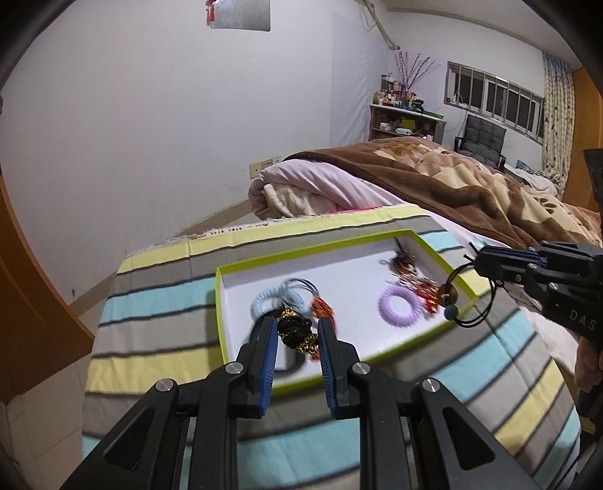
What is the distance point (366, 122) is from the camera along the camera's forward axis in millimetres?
1956

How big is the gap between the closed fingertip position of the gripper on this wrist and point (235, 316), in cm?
13.6

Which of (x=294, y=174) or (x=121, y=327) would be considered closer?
(x=121, y=327)

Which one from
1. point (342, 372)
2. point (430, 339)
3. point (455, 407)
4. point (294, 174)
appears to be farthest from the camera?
point (294, 174)

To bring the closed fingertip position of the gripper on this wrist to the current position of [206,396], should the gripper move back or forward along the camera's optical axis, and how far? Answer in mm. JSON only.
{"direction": "back", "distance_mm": 68}

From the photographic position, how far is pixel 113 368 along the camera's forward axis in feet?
0.577

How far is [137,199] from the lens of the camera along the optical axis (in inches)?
34.78

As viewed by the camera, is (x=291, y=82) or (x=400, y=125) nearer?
(x=291, y=82)

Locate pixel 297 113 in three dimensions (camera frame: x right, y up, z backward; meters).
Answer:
(-0.009, 1.022, -1.339)

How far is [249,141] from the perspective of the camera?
1.200 m

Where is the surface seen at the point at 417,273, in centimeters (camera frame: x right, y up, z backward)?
(15.9, -1.3, -28.4)

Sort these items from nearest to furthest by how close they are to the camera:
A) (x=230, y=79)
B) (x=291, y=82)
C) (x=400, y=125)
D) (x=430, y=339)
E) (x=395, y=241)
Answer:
(x=430, y=339), (x=395, y=241), (x=230, y=79), (x=291, y=82), (x=400, y=125)

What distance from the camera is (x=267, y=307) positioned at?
0.822 ft

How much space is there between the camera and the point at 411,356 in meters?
0.202

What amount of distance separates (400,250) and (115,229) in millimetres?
1176

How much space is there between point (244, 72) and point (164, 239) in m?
1.026

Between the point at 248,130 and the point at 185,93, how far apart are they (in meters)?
0.452

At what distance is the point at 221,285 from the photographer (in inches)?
9.95

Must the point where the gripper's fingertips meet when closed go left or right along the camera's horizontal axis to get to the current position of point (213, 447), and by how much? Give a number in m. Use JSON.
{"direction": "left", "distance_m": 0.022}

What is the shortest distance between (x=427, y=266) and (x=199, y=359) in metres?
0.313

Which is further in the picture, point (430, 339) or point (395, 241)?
point (395, 241)

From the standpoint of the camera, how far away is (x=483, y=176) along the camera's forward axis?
64.1cm

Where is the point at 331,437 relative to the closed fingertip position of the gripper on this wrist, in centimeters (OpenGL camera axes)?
(2.6, -10.7, -1.9)

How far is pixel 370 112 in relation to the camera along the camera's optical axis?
1.928m

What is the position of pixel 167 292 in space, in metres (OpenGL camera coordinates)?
(-0.172, -0.038, -0.268)

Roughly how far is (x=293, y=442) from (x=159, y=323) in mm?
196

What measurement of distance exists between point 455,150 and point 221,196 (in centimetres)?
214.2
